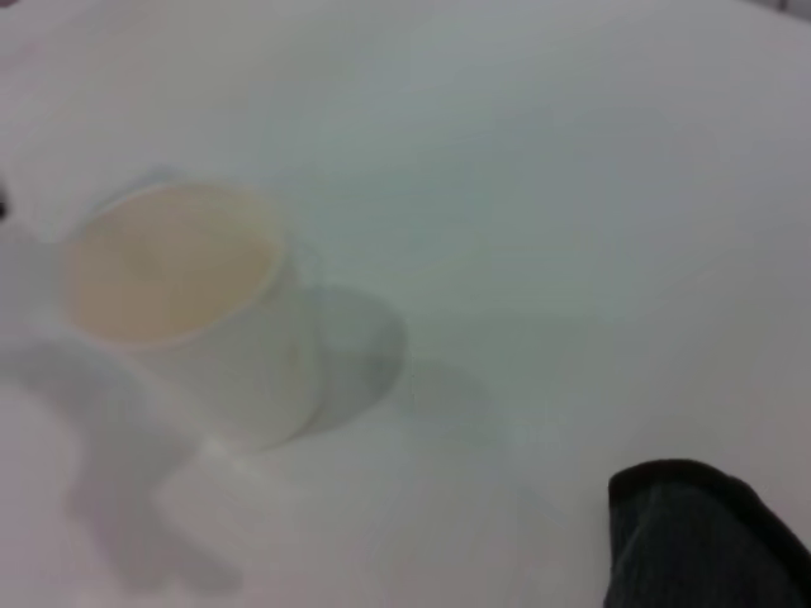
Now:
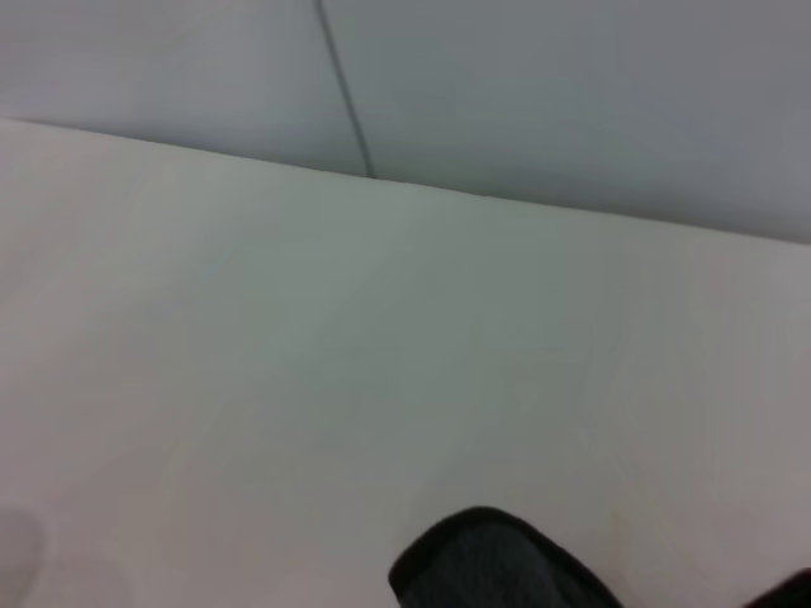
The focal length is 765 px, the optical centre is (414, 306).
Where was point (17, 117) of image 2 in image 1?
out of view
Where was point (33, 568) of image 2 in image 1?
[366, 352]
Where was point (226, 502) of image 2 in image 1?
[580, 349]
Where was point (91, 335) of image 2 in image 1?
[426, 120]
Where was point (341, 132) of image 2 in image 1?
out of view
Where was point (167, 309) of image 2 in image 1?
[513, 113]
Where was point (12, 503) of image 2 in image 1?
[342, 278]
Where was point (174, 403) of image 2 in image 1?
[520, 222]
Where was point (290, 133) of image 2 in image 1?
out of view
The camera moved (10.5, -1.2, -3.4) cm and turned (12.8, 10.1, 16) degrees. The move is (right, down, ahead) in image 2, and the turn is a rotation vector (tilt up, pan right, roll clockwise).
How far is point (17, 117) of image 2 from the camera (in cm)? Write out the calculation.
Match in image 1: out of view, so can't triangulate
Depth ≈ 69.2 cm
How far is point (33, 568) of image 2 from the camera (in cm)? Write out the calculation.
Match in image 1: (366, 352)
Lens distortion: small
Corrected for the turn = (366, 352) rotated by (-12.8, -10.1, -16) degrees = (265, 563)
Parallax in x = 265 − 33 = 232 px
Pixels from centre = 265 − 414 = -149 px
Depth = (focal length × move right − pixels from centre × move ahead) / parallax = (765 × 10.5 − (-149) × (-3.4)) / 232 = (8032.5 − 506.6) / 232 = 7525.9 / 232 = 32.4 cm
